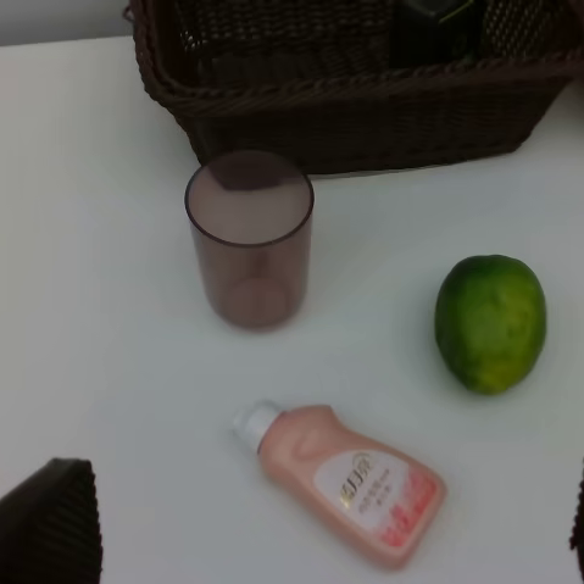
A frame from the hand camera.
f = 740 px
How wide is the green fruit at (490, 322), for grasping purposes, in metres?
0.06 metres
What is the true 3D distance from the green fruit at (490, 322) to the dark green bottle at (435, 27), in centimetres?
21 centimetres
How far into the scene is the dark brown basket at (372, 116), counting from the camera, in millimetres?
475 millimetres
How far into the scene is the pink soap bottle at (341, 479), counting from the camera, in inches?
15 inches
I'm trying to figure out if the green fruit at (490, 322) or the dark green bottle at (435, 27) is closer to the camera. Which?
The green fruit
